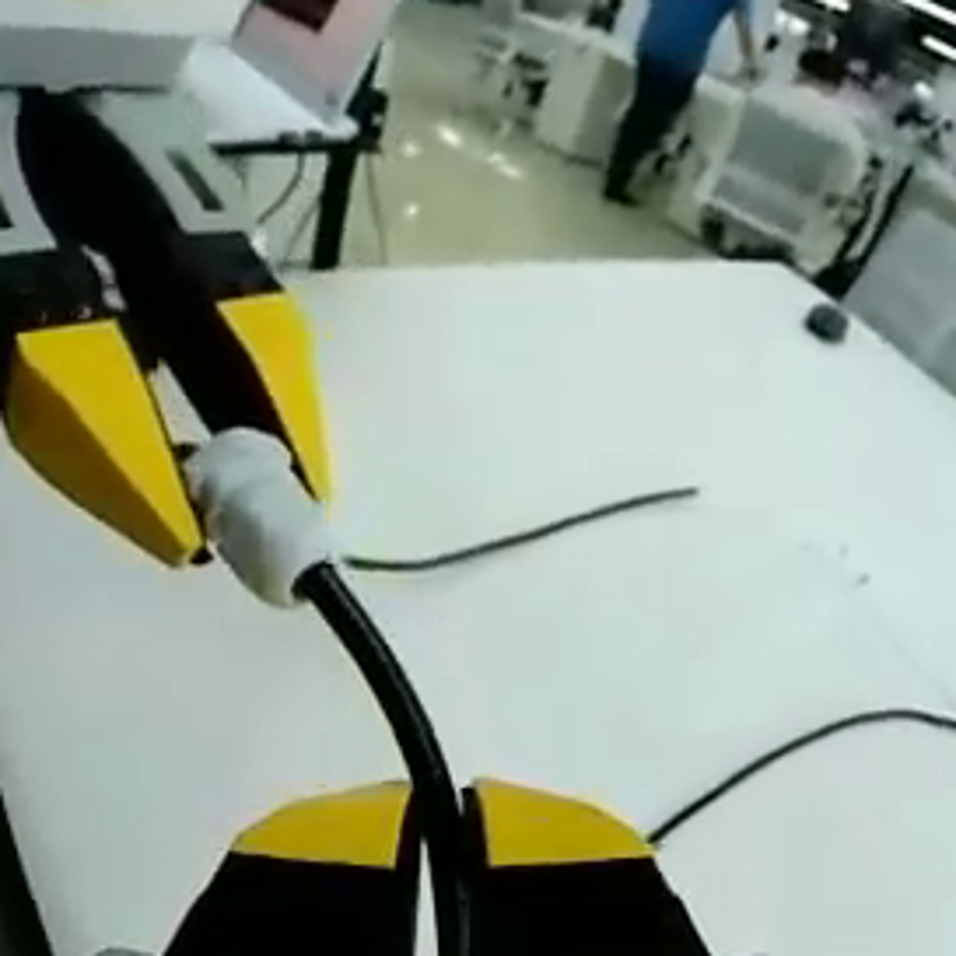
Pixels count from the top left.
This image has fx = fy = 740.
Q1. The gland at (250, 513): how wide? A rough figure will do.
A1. 2cm

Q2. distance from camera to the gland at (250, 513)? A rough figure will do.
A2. 12cm

